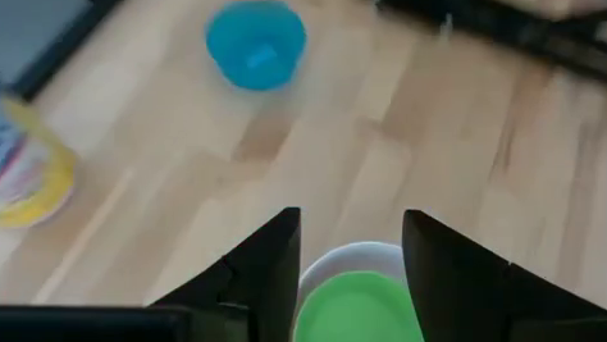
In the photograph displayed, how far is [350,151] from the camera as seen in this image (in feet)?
1.595

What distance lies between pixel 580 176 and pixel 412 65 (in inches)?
9.66

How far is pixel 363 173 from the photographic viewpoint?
476 millimetres

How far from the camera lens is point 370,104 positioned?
0.515 m

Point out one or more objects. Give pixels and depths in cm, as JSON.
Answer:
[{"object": "green bowl", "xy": [360, 329], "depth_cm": 37.9}]

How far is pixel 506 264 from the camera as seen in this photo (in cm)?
7.4

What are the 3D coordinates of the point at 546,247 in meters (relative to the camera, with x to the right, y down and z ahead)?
(0.269, 0.085, 0.454)

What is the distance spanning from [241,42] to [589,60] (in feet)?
1.546

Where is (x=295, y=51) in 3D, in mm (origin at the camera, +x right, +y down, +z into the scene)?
(-10, -148, 511)

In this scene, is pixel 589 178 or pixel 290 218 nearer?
pixel 290 218

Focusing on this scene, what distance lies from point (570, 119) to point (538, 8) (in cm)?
19.0

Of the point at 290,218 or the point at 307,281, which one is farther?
the point at 307,281

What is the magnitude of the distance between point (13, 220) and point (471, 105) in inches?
20.65

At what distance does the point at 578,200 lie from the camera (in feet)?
1.572

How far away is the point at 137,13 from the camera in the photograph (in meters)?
0.551

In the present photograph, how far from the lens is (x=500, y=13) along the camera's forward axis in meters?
0.559

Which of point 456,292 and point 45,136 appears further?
point 45,136

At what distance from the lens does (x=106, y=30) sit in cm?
53.6
